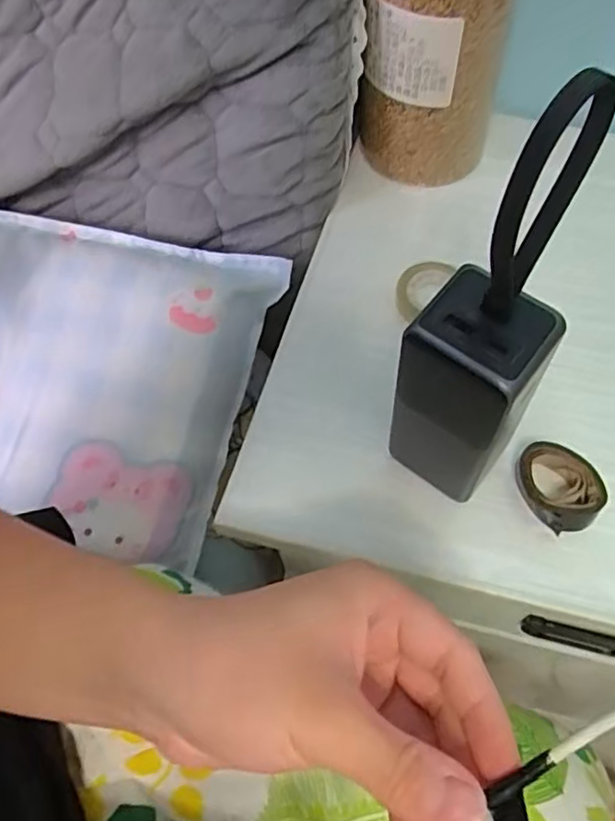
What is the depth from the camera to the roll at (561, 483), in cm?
35.0
